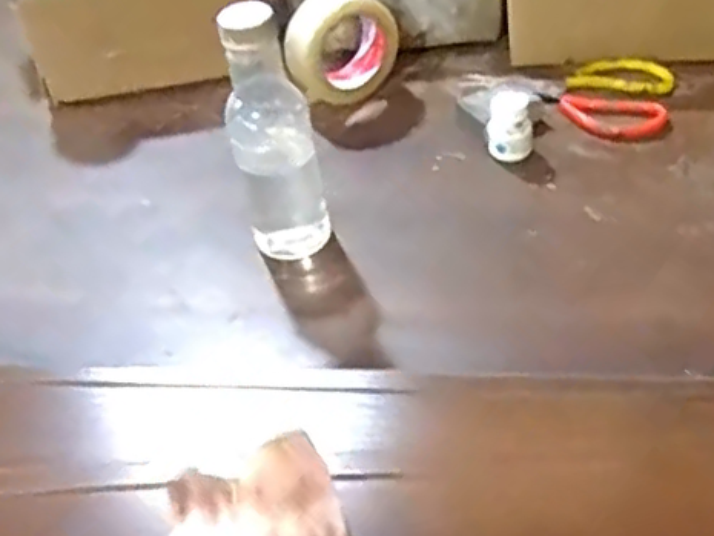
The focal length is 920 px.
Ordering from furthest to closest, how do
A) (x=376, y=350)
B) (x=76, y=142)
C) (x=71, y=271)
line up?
(x=76, y=142)
(x=71, y=271)
(x=376, y=350)

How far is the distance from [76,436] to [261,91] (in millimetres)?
283

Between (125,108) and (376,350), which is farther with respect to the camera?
(125,108)

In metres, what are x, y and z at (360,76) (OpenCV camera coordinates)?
(0.004, -0.189, 0.909)

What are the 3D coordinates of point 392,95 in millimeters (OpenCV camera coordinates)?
(36, -173, 927)

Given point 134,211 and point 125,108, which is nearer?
point 134,211

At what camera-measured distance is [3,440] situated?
582mm

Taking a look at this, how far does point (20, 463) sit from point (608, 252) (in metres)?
0.459

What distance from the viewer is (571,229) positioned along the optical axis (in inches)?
29.88

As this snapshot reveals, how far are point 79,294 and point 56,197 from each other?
12.4cm

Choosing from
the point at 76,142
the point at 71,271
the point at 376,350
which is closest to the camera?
the point at 376,350

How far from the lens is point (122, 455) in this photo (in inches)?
21.75

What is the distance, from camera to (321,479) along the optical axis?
508mm

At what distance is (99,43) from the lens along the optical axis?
967mm

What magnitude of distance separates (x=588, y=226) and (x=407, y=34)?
314 millimetres

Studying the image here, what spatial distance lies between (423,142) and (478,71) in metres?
0.126

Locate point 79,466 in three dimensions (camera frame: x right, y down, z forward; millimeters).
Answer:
(-164, 117, 554)

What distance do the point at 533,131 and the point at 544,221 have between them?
4.24 inches

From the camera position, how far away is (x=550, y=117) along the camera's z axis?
84.9 cm

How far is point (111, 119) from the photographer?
37.56 inches

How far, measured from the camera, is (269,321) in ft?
2.448

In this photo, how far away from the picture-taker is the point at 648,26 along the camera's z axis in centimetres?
88.5

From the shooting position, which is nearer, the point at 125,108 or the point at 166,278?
the point at 166,278
